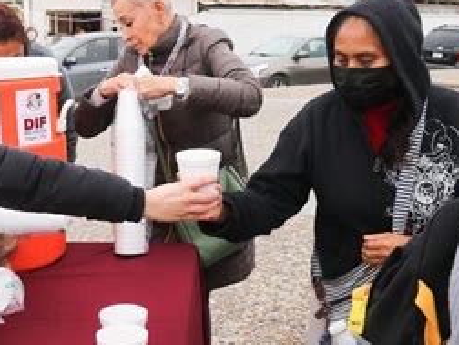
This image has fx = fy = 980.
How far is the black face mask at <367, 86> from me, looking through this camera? Estimated at 216cm.
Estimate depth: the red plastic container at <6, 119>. I'd say 219cm.
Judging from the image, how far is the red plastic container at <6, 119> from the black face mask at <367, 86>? About 80cm.
